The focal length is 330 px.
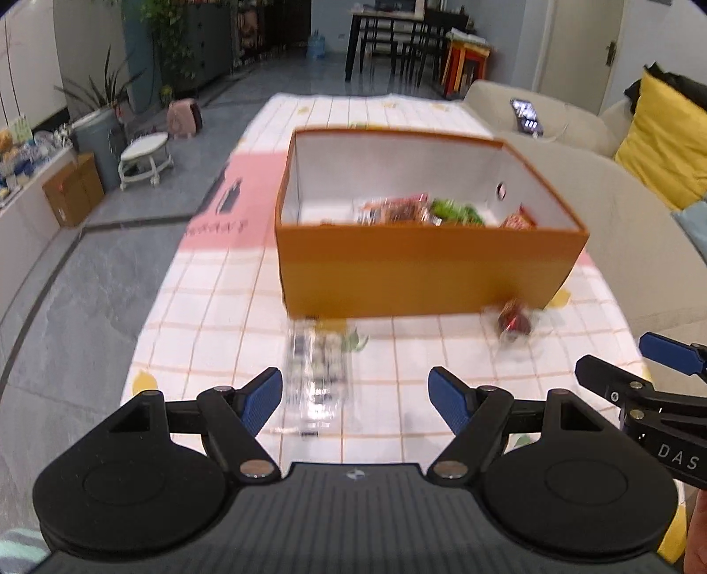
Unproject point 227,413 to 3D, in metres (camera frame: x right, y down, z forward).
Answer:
(-0.035, 0.032, 0.082)

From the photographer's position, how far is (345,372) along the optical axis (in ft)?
0.91

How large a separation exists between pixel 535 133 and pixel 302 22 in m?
5.15

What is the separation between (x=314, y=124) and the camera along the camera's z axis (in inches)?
26.45

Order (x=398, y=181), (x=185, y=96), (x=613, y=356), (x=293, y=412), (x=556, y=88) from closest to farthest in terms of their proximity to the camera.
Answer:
1. (x=293, y=412)
2. (x=613, y=356)
3. (x=398, y=181)
4. (x=556, y=88)
5. (x=185, y=96)

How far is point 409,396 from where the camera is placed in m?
0.27

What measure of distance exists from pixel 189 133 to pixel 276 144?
150.1cm

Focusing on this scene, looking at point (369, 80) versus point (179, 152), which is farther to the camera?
point (369, 80)

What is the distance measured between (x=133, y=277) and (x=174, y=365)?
0.81 metres

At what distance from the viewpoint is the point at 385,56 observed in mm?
3684

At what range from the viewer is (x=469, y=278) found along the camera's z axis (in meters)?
0.29

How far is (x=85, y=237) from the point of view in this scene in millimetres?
1014

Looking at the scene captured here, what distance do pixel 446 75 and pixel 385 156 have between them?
2.59 m

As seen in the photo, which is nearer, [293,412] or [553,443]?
[553,443]

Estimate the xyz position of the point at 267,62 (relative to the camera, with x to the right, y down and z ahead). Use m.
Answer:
(-1.195, -3.144, 3.511)

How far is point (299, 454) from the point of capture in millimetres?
231

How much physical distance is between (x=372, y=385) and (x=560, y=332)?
8.82 inches

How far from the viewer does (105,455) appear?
2.05 inches

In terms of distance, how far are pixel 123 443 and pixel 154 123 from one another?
8.699 feet

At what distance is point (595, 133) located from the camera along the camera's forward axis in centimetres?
84.7

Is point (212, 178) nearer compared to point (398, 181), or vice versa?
point (398, 181)

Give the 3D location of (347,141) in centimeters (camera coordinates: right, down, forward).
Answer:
(-1.1, -19.6, 38.4)

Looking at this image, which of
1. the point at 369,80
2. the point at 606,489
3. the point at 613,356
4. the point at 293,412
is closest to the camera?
the point at 606,489
